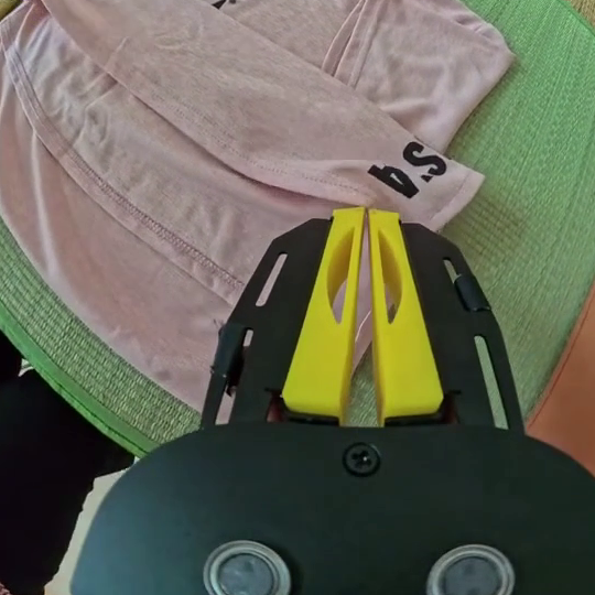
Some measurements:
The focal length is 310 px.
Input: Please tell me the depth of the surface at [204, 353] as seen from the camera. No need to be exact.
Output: ~295mm
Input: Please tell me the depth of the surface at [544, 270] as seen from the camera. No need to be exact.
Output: ~298mm
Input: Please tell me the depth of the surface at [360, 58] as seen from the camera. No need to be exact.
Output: ~266mm
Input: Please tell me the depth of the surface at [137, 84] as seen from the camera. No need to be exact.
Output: ~268mm
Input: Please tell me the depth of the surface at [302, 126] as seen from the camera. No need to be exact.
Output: ~269mm
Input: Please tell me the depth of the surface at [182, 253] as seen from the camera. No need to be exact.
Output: ~290mm
